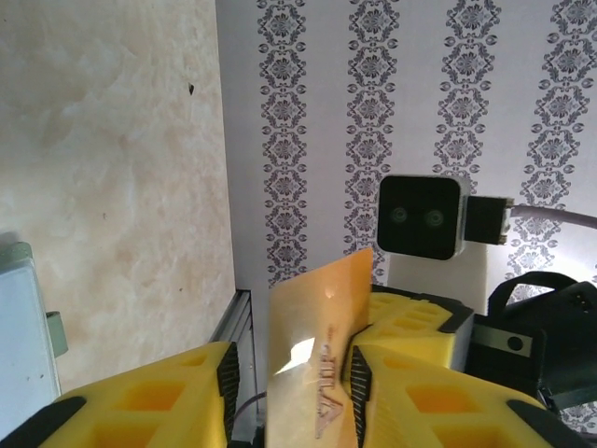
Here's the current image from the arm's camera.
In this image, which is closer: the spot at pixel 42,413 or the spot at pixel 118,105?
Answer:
The spot at pixel 42,413
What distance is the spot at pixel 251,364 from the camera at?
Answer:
27.1 inches
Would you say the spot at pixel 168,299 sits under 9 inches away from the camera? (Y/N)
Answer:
N
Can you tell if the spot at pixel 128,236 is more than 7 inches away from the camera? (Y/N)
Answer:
Y
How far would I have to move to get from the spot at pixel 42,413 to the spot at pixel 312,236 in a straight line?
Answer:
22.6 inches
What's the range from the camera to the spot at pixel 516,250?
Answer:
23.3 inches
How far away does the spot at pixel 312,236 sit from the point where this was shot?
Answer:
24.7 inches
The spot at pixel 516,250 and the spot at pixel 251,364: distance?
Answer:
19.8 inches
